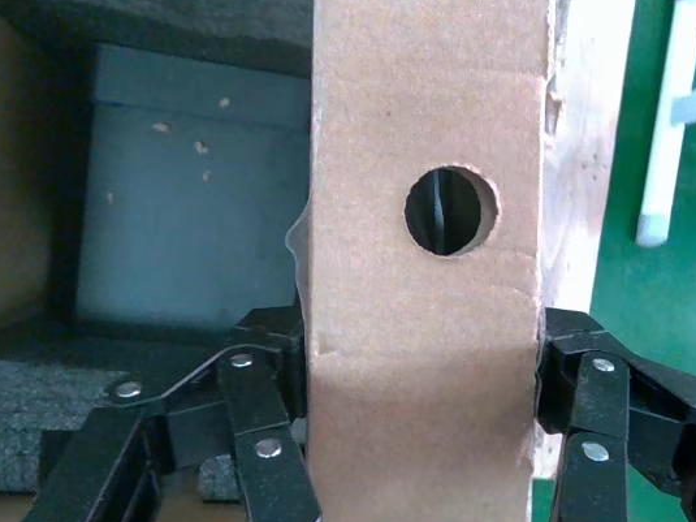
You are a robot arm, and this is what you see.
How far is the surface at (16, 305) from where the picture was taken? (in m) Just the number.
Answer: 0.443
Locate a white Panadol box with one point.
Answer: not found
In this image, which is closer: the surface at (154, 59) or the box @ (427, 294)?
Answer: box @ (427, 294)
